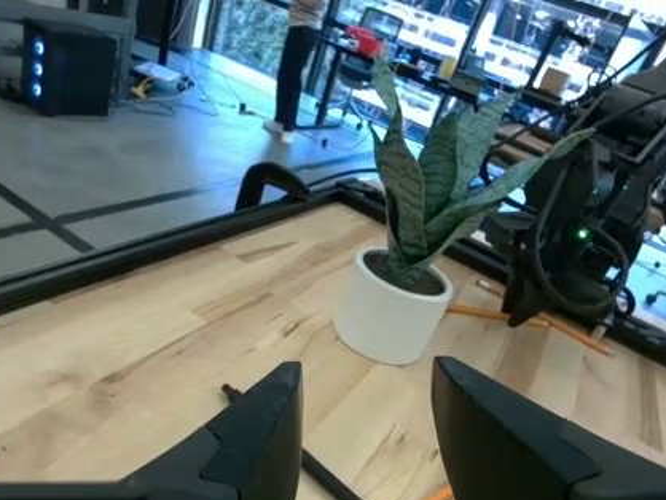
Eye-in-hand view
Q1. Cutting away the image from the top down, is the black pen located at (x=321, y=475) gone before the potted plant located at (x=392, y=309)?
A1. no

Q2. In a coordinate system for this image where y increases upward, would the black pen located at (x=321, y=475) get a lower y value than the potted plant located at (x=392, y=309)?
A2. yes

Q3. If a plan requires the potted plant located at (x=392, y=309) to be left of the gripper in the camera view, is that requirement met?
A3. no

